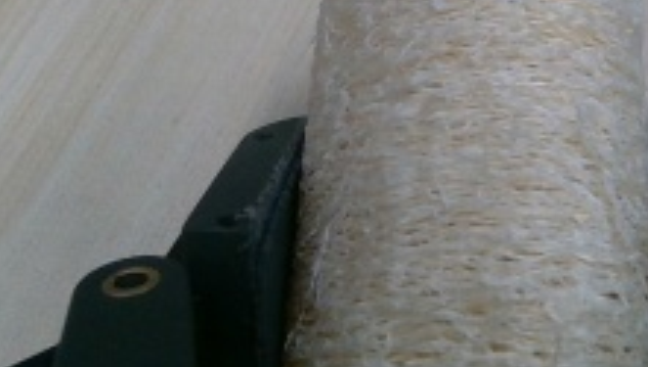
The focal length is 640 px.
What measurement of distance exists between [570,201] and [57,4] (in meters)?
0.124

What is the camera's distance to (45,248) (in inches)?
4.81

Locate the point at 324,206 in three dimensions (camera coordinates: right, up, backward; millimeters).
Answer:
(0, -2, -68)

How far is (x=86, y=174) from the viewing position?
127mm

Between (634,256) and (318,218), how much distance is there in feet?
0.104

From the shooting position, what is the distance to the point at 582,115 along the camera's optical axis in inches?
2.37

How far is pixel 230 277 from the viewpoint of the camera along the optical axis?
6.8 centimetres

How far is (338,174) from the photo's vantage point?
2.64 inches

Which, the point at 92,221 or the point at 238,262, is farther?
the point at 92,221

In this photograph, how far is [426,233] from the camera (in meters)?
0.058

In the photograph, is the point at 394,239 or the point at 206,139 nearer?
the point at 394,239

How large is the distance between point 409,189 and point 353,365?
1.7 cm

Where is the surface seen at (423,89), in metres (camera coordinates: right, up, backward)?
(0.010, 0.009, -0.063)

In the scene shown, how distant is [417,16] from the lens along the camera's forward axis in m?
0.067

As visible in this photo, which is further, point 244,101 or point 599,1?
point 244,101

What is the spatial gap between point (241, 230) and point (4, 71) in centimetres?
9.4

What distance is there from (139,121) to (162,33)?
0.069 feet

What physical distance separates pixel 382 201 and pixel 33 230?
0.085 meters

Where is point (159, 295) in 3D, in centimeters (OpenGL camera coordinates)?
(-1.5, -1.1, -6.5)

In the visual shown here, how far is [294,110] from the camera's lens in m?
0.130

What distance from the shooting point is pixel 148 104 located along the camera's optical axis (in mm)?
132
